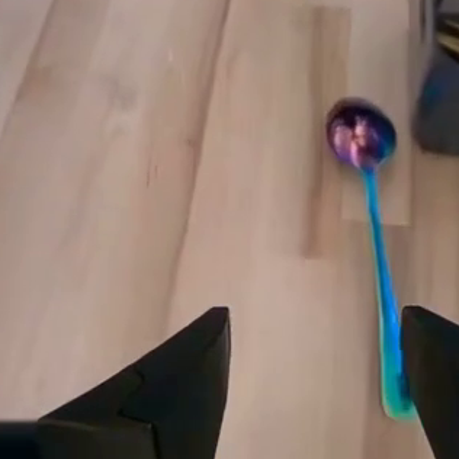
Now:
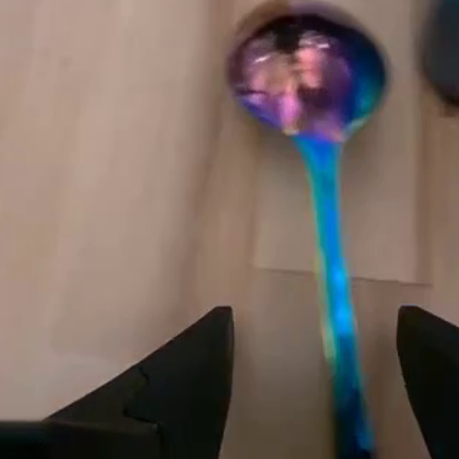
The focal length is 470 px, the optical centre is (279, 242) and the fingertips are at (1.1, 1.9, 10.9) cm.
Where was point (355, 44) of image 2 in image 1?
[380, 122]
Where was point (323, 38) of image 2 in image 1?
[365, 119]
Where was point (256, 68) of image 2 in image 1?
[336, 134]
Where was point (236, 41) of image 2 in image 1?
[326, 120]
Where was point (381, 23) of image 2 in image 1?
[392, 111]
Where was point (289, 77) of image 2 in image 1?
[352, 139]
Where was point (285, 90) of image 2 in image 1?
[350, 145]
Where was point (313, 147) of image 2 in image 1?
[364, 171]
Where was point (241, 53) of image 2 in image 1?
[330, 126]
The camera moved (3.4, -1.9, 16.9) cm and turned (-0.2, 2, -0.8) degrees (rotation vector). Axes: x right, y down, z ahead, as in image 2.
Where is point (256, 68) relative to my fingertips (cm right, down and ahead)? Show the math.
Match in image 1: (336, 134)
Lens distortion: small
Without the rotation = (336, 134) rotated by (0.2, -2, 0.8) degrees = (321, 133)
Parallax in x = 321 - 256 = 65 px
Pixels from centre = 321 - 279 = 42 px
Depth = (focal length · move right - pixels from centre · move ahead) / parallax = (470 · 3.4 - 42 · 16.9) / 65 = (1598 - 709.8) / 65 = 888.2 / 65 = 13.7 cm
Right of the camera = (x - centre x) · depth / focal length = (256 - 279) · 13.7 / 470 = -0.7 cm
Down from the camera = (y - centre y) · depth / focal length = (68 - 242) · 13.7 / 470 = -5.1 cm
Offset = (right, down, depth) - fingertips = (-0.7, -5.1, 13.7) - (1.1, 1.9, 10.9) = (-1.8, -7.0, 2.8) cm
Would the fingertips close on that exact spot? no
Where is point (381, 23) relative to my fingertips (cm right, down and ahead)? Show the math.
Match in image 1: (392, 111)
Lens distortion: small
Without the rotation = (392, 111) rotated by (0.2, -2, 0.8) degrees = (377, 112)
Parallax in y = 112 - 23 = 89 px
Pixels from centre = 112 - 242 = -130 px
Depth = (focal length · move down - pixels from centre · move ahead) / parallax = (470 · (-1.9) - (-130) · 16.9) / 89 = (-893 - (-2197)) / 89 = 1304 / 89 = 14.7 cm
Right of the camera = (x - centre x) · depth / focal length = (381 - 279) · 14.7 / 470 = 3.2 cm
Down from the camera = (y - centre y) · depth / focal length = (23 - 242) · 14.7 / 470 = -6.8 cm
Offset = (right, down, depth) - fingertips = (3.2, -6.8, 14.7) - (1.1, 1.9, 10.9) = (2.1, -8.7, 3.8) cm
Would the fingertips close on that exact spot? no
